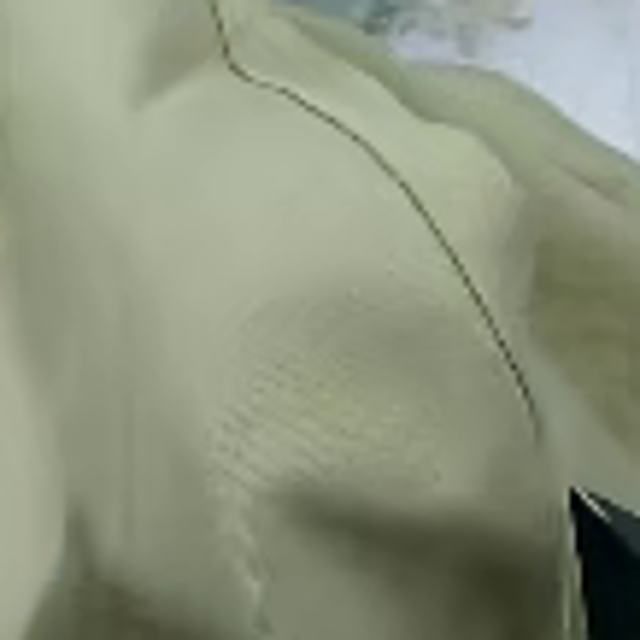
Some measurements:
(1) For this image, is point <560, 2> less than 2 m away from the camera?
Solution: yep
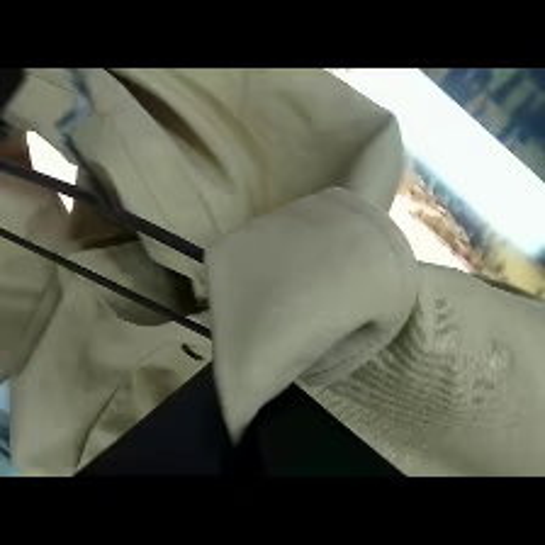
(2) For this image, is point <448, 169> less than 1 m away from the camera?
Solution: yep
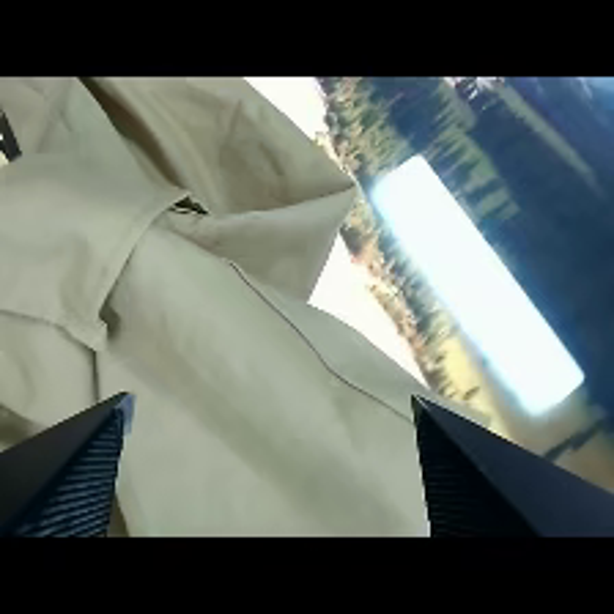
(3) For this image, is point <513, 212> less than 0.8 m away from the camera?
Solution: yep
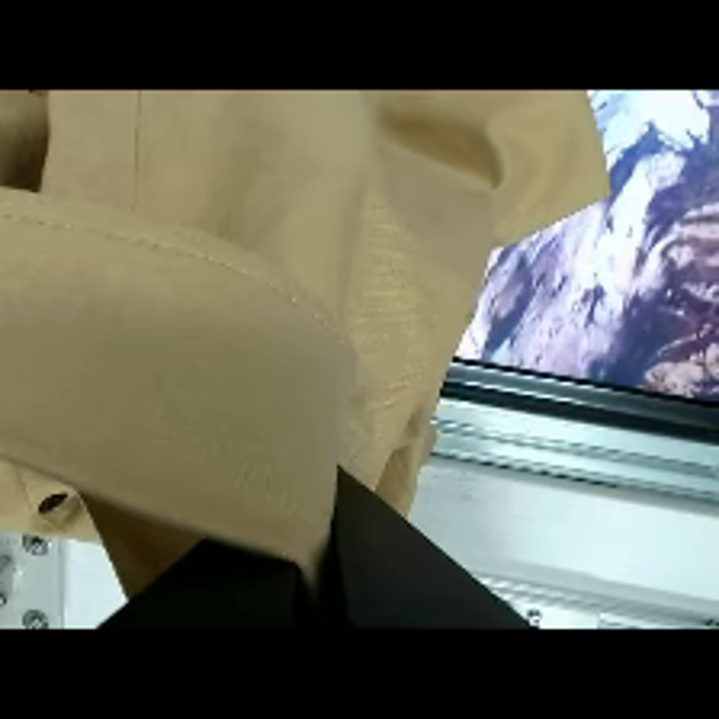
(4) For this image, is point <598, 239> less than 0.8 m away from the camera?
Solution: yep
